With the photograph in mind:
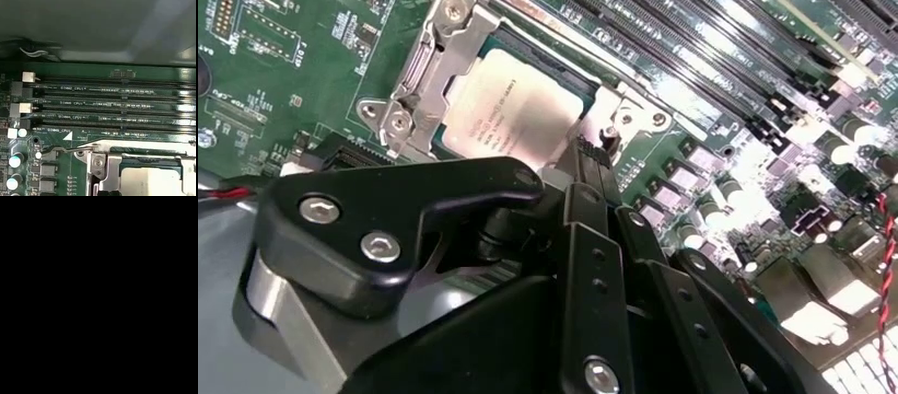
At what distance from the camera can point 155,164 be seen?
0.567 ft

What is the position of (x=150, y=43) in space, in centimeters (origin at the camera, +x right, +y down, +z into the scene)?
(2.7, -2.8, 12.8)

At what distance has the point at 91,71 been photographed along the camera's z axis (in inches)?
7.00

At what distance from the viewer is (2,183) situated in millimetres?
176

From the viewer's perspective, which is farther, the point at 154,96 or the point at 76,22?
the point at 154,96

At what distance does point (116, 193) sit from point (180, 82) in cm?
9.0

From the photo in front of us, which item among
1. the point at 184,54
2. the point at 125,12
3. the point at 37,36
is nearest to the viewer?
the point at 125,12

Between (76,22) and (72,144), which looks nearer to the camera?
(76,22)

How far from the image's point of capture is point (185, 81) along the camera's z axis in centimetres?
17.9

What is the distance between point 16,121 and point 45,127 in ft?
0.069

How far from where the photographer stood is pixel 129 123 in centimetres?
17.8

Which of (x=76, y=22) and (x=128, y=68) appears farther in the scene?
(x=128, y=68)

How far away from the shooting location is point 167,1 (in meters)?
0.078

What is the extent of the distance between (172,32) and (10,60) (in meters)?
0.118

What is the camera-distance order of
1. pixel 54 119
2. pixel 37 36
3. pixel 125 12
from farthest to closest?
pixel 54 119 > pixel 37 36 > pixel 125 12

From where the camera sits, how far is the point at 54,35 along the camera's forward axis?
124 mm

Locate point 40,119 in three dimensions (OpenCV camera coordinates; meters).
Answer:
(-0.041, 0.015, 0.174)

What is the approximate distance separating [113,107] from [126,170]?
0.042 metres

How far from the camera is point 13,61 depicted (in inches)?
6.97

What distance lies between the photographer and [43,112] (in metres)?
0.174

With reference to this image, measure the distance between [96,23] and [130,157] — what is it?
103 mm

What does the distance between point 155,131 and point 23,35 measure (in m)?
0.109

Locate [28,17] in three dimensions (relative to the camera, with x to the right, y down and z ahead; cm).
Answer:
(-2.9, -3.3, 9.9)
